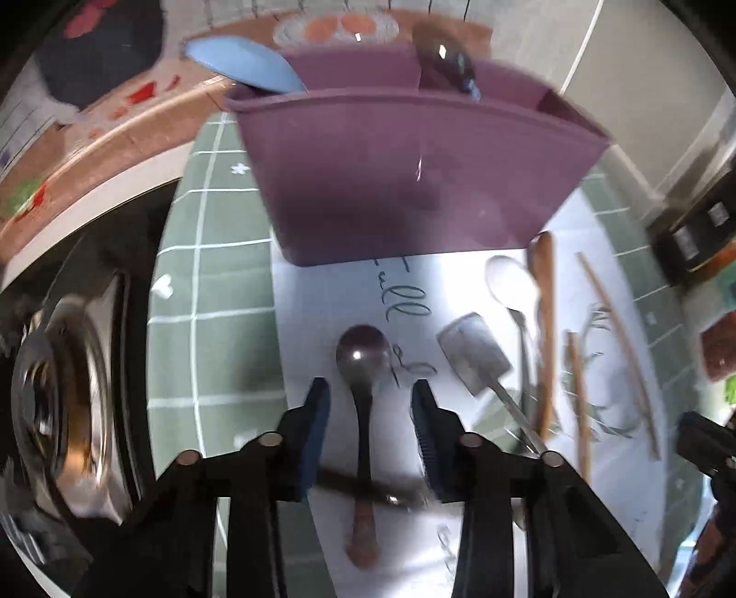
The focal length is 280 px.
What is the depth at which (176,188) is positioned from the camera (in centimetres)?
18.1

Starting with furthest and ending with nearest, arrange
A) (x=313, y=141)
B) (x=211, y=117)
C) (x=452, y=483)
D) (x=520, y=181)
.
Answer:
(x=211, y=117), (x=520, y=181), (x=313, y=141), (x=452, y=483)

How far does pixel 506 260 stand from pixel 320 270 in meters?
0.13

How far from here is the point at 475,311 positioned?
0.539 feet

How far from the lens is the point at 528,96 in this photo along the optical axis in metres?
0.13

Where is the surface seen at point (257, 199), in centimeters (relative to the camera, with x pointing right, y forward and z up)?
(-7.9, 18.0, 8.0)

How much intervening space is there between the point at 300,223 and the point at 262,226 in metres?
0.06

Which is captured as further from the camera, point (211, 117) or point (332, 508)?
point (211, 117)

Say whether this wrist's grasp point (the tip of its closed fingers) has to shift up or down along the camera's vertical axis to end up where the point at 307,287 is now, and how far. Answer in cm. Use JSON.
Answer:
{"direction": "up", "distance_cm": 4.8}

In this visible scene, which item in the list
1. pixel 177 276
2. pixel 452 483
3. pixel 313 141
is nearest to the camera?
pixel 452 483

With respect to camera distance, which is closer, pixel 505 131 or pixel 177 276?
pixel 505 131

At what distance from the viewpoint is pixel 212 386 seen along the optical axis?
129 mm

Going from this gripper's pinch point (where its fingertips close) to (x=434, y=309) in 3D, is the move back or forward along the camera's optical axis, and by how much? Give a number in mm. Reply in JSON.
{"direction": "forward", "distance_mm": 32}

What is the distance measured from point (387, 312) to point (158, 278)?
0.14m

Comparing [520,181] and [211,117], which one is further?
[211,117]

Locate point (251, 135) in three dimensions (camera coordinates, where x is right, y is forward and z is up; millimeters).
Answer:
(-42, 81, 63)

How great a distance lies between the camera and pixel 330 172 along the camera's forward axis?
10.3 centimetres

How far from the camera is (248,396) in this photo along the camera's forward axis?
0.13 metres

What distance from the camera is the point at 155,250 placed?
158mm

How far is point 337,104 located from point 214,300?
4.90 inches

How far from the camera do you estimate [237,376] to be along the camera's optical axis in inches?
5.33

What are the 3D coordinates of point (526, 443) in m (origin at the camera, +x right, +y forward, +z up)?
(0.093, 0.136, -0.078)

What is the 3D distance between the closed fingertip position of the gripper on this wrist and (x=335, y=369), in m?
0.02

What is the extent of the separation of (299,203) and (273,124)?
0.04 m

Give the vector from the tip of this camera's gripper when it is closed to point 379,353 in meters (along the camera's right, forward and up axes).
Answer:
(0.006, 0.019, 0.012)

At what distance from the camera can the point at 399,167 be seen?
10.5 cm

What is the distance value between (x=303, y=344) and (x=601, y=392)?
21.0 cm
